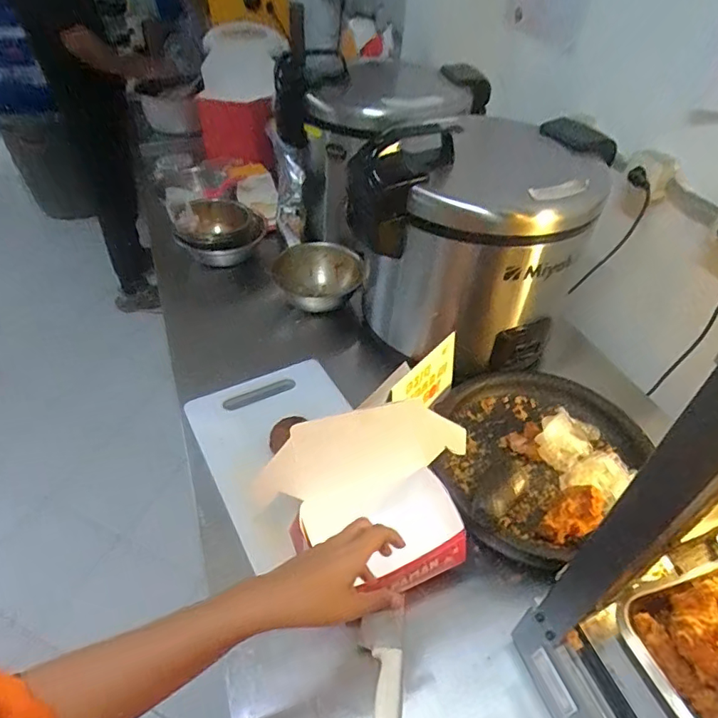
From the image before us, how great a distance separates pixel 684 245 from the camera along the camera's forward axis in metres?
0.958

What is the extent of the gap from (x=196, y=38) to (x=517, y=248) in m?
1.082

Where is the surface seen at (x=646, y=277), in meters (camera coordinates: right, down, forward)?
(0.582, -0.165, 1.018)

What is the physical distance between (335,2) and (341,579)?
190.3 cm

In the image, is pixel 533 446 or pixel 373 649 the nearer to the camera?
pixel 373 649

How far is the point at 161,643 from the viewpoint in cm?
38.7

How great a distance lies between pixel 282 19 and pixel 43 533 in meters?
1.653

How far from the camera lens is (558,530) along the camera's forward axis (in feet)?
2.100

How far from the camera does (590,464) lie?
2.282 ft

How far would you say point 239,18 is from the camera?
4.474 feet

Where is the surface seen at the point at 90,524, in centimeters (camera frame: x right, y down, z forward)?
(-82.6, 50.9, 154.4)

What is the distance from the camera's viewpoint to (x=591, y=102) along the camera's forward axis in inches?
39.98

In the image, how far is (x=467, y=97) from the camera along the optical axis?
35.47 inches

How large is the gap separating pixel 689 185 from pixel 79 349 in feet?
6.766

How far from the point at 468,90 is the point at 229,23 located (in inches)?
32.98

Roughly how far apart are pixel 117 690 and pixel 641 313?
109.9 centimetres

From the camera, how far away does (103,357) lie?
190.6cm

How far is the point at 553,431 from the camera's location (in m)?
0.691

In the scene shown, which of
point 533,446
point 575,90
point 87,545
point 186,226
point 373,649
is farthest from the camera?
point 87,545

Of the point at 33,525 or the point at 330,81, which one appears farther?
the point at 33,525

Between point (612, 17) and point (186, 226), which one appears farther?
point (186, 226)

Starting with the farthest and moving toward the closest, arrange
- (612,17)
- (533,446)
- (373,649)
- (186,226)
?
(186,226) → (612,17) → (533,446) → (373,649)

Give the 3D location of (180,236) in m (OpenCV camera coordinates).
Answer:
(-0.418, -0.288, 1.179)
